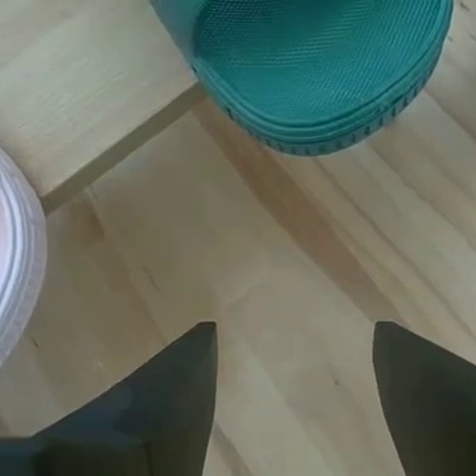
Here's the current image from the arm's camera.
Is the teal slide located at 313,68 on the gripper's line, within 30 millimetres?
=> No.
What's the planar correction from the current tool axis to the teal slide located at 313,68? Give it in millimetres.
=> You'd move 9 millimetres right and 62 millimetres up.
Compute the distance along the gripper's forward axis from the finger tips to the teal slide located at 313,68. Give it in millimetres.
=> Still 74 millimetres.
